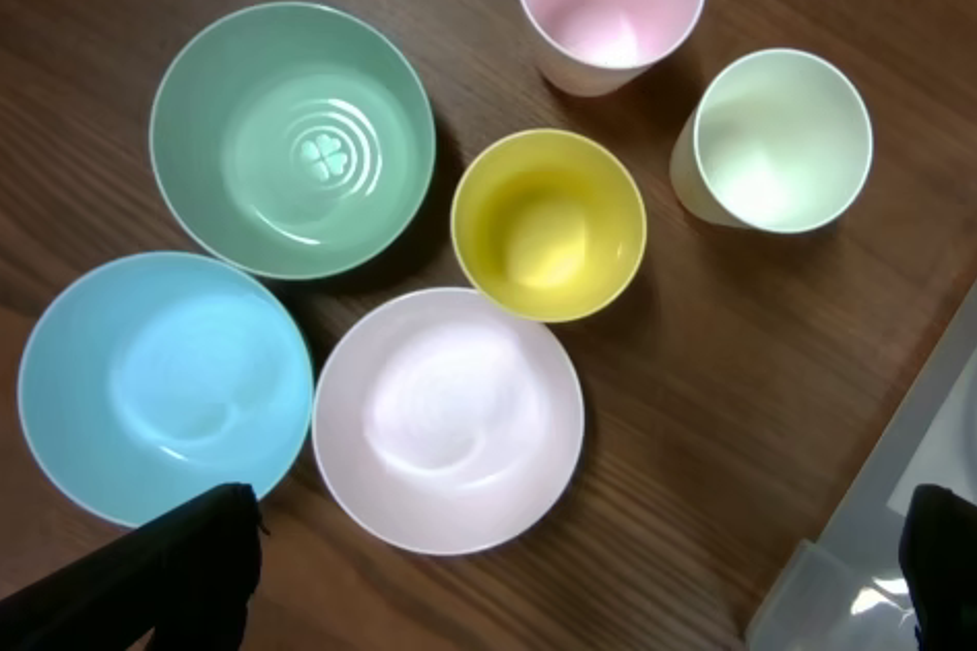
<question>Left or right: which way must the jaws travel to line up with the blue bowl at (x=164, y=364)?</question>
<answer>left</answer>
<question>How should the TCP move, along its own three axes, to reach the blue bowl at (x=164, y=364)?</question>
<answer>206 mm to the left, 108 mm down and 203 mm forward</answer>
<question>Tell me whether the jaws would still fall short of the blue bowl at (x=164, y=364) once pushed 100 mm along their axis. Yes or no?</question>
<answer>Yes</answer>
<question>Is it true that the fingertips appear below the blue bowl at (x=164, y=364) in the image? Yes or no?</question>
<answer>Yes</answer>
